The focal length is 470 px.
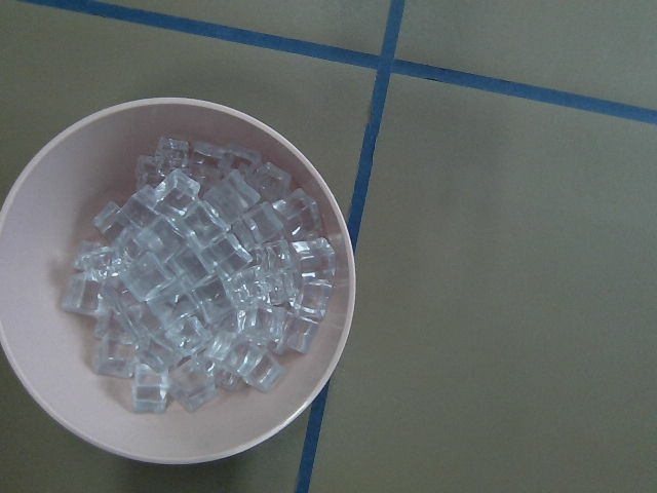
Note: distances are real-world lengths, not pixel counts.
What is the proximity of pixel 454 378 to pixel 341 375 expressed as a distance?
0.280 feet

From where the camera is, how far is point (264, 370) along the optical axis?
12.18 inches

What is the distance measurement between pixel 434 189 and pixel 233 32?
18.7 cm

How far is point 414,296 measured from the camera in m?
0.356

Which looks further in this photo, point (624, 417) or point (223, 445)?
point (624, 417)

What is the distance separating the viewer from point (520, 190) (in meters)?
0.352

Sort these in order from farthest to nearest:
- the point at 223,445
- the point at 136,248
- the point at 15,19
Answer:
the point at 15,19
the point at 136,248
the point at 223,445

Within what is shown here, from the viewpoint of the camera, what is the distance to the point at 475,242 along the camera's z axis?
354 mm

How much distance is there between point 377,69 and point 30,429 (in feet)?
1.232

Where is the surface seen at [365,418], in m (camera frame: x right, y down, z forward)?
(0.027, 0.131, 0.360)

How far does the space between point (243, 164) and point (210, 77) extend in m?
0.091

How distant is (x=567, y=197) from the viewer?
1.157ft

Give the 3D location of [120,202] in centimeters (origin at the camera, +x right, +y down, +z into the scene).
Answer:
(-14.1, -2.9, 32.1)

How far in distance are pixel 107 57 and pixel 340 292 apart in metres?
0.245

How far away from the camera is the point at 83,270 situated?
0.307m

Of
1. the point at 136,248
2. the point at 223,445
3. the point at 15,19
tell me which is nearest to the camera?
the point at 223,445

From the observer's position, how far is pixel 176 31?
34.7cm

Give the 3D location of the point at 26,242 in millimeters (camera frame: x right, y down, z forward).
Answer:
(-177, -1, 277)

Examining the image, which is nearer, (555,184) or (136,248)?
(136,248)

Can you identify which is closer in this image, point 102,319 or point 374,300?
point 102,319

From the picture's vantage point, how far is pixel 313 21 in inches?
13.64

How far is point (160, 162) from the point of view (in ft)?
1.001

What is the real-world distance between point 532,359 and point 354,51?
0.870 feet
